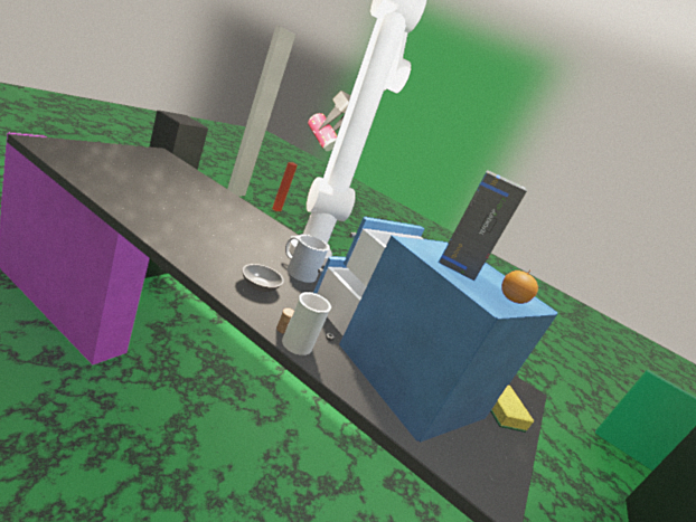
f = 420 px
[INFO] the sponge at (511, 413) depth from viewpoint: 0.888 meters
[INFO] estimated 3D distance, the bowl at (262, 277) to the can at (323, 133): 0.662 meters
[INFO] range to the can at (323, 133): 1.468 meters
[INFO] true distance the sponge at (511, 413) to the mug at (306, 257): 0.610 meters
[INFO] viewer distance to the mug at (306, 257): 1.101 meters
[INFO] real distance the surface at (522, 420) to the surface at (424, 266): 0.426 meters
[INFO] measured depth of the bowl at (262, 277): 1.046 meters
